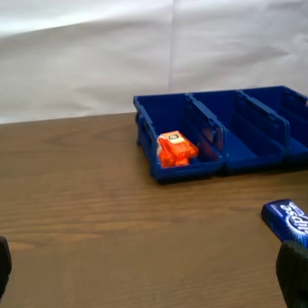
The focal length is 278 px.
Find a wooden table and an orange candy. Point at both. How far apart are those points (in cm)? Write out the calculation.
Wooden table: at (40, 197), depth ≈ 38.2 cm
Orange candy: at (175, 149), depth ≈ 40.9 cm
Offset in the image plane ≈ 20.1 cm
Depth offset = 40.9 - 38.2 = 2.7 cm
Straight-line distance = √(offset in the image plane² + depth offset²) = √(20.1² + 2.7²) = 20.3 cm
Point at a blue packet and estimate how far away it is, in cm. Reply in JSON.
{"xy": [299, 227], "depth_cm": 29.9}
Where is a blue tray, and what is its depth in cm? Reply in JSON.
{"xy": [259, 160], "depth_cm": 40.7}
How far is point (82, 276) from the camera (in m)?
0.279
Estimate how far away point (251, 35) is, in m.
0.580
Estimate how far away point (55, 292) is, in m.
0.264
